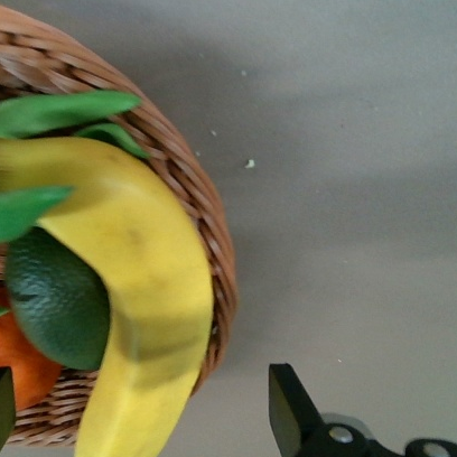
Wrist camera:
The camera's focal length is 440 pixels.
Operator: Is the wicker basket @ [179, 157] farther from the gripper's fingertips than 20 centimeters, taking the shortest straight path?
Robot: no
Operator: Say right or left: which way should the yellow banana @ [140, 270] move to be centred horizontally in this photo?
Robot: right
Operator: The wicker basket @ [179, 157] remains still. In the picture, must the yellow banana @ [140, 270] travel down or up to get to it?
Robot: up
